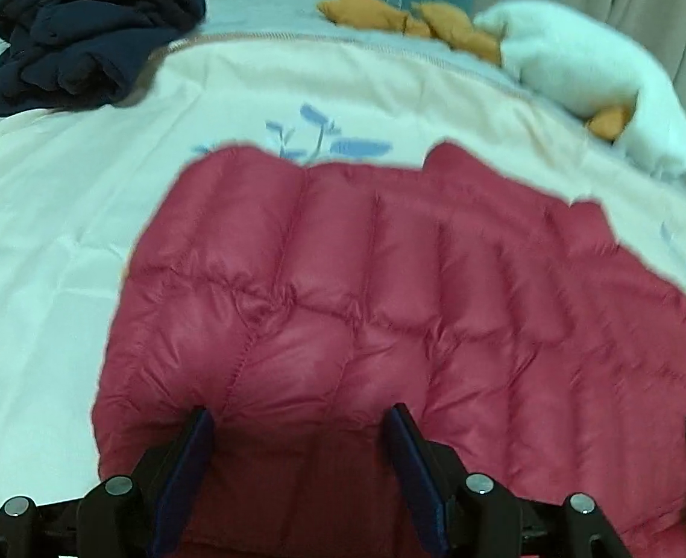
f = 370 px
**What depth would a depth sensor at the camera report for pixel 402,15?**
Depth: 0.645 m.

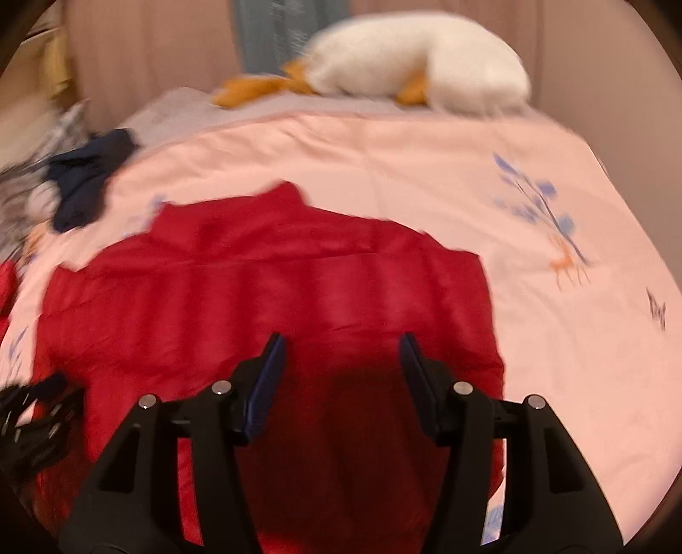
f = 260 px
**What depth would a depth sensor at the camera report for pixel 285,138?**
Depth: 0.353 m.

